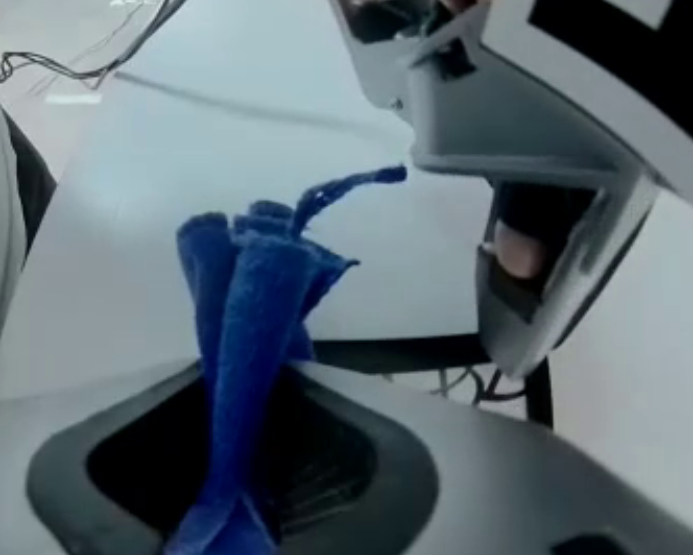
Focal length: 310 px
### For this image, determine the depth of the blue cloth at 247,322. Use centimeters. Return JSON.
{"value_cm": 7.8}

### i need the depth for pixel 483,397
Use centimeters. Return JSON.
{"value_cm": 15.9}

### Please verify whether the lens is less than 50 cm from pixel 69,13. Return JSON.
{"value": false}

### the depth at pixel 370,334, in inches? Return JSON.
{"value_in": 6.0}

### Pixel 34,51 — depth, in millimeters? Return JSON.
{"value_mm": 861}

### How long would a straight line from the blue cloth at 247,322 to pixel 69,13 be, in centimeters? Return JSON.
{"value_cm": 241.4}

